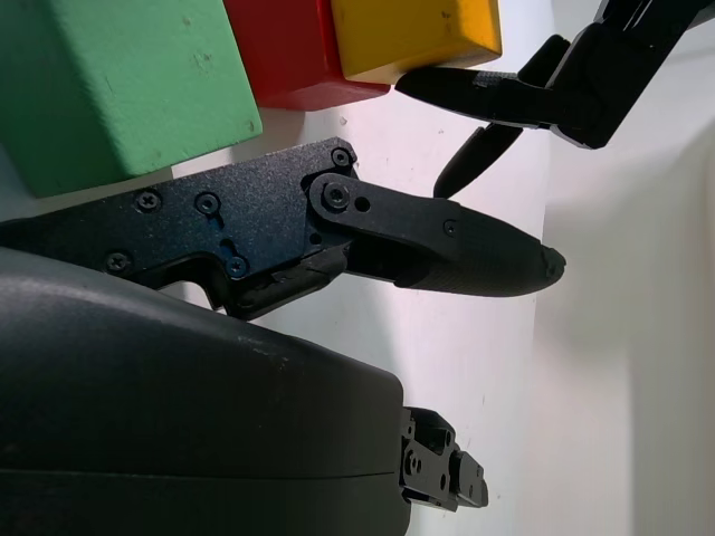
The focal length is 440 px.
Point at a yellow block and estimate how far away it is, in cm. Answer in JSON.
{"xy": [388, 38], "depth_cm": 14.0}
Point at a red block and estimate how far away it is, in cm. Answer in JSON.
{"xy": [284, 36], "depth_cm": 15.3}
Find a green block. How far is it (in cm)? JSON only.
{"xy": [120, 89], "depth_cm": 9.1}
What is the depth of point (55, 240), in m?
0.07
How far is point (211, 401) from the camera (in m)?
0.06
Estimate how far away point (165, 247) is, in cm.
7.2
